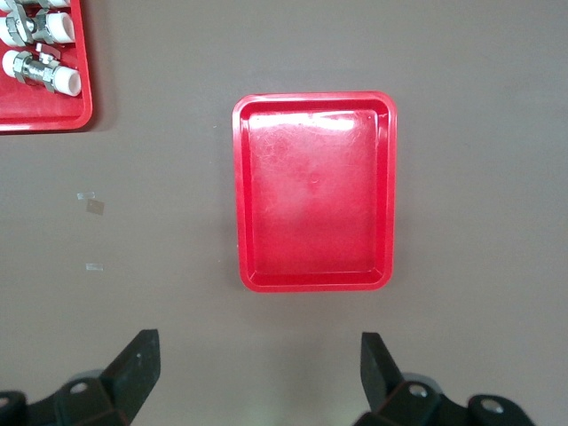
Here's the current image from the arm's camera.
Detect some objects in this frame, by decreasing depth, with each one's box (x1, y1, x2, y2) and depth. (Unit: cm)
- red plastic tray: [233, 91, 397, 292], 58.9 cm
- red plastic tray: [0, 0, 93, 132], 57.2 cm
- metal valve fitting: [3, 43, 81, 97], 51.9 cm
- metal valve fitting: [0, 0, 75, 47], 50.7 cm

